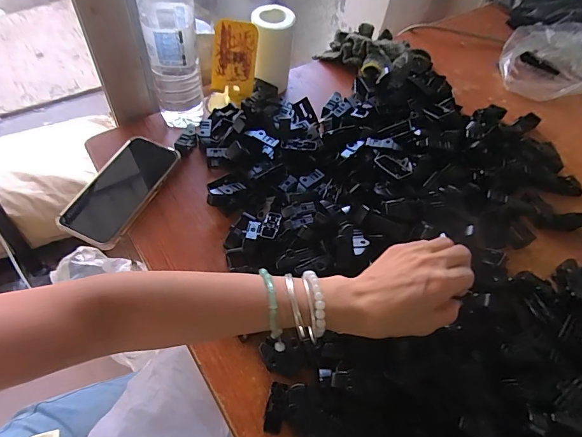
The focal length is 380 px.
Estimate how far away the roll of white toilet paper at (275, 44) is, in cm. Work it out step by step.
Edge pixels: (287, 7), (277, 94)
Actual size ~ 13.4 cm
Size in pixels = sqrt((287 - 277)**2 + (94 - 7)**2) = 88 px
Distance = focal length * actual size / size in pixels = 380 * 13.4 / 88 = 57.9 cm
